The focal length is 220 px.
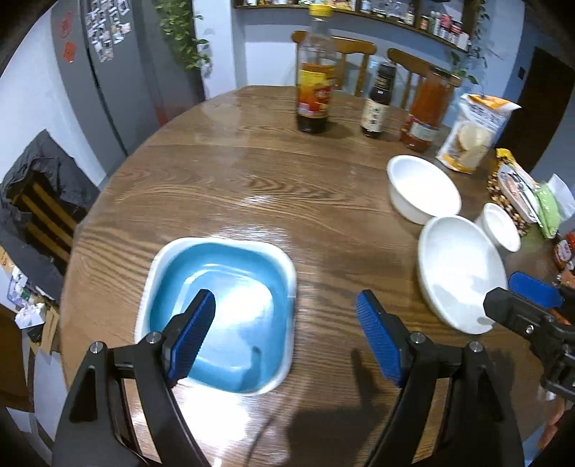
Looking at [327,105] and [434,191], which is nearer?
[434,191]

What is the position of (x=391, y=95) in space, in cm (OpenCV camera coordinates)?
(18.9, -25.6, 31.2)

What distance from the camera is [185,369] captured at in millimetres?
69

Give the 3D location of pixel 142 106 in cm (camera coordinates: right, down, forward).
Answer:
(-76.6, -67.1, 82.1)

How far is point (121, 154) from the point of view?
1124 millimetres

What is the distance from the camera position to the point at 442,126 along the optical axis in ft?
1.597

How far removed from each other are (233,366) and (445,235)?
27.5 cm

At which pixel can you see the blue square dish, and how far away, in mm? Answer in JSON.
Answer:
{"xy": [230, 305], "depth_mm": 202}

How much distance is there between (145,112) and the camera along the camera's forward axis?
852 mm

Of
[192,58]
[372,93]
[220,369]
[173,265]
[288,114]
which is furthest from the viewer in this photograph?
[192,58]

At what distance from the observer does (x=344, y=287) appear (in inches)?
8.92

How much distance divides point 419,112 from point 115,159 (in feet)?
5.786

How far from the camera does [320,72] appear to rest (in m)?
0.275

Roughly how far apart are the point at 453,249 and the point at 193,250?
0.312 m

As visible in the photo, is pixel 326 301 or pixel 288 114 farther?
pixel 288 114

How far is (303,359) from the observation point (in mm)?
185

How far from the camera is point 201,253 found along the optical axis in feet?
0.704

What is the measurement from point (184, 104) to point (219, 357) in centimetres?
140.1
